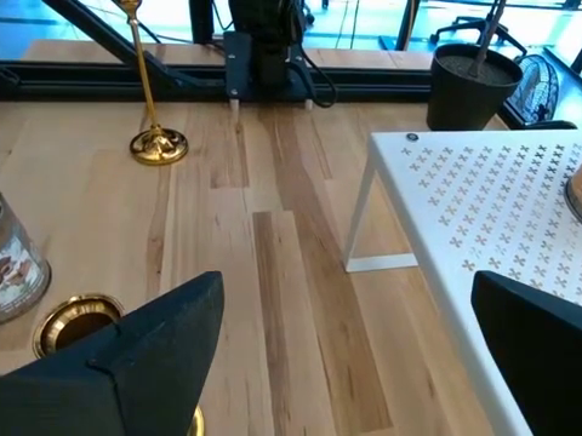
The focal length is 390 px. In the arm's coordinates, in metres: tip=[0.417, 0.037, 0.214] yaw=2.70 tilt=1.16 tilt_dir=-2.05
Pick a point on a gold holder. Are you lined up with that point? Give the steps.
Gold holder: pixel (159, 144)
Going straight down, the gripper lands: below the image
Error right in the image ~ -0.189 m
Error up in the image ~ 0.329 m
Image right, in the arm's axes = (cos(yaw), sin(yaw)) = (cos(2.70), sin(2.70)) = (-0.904, 0.427)
Image up, in the arm's axes = (-sin(yaw), cos(yaw)) = (-0.427, -0.904)
Move = error right * image right + error up * image up = -0.189 * (-0.904, 0.427) + 0.329 * (-0.427, -0.904) = (0.030, -0.378) m
New position = tip + move = (0.417, 0.037) + (0.030, -0.378) = (0.447, -0.341) m
Length of the move = sqrt(0.030**2 + (-0.378)**2) = 0.379 m
Lined up (within 0.02 m)? 0.379 >= 0.02, so no
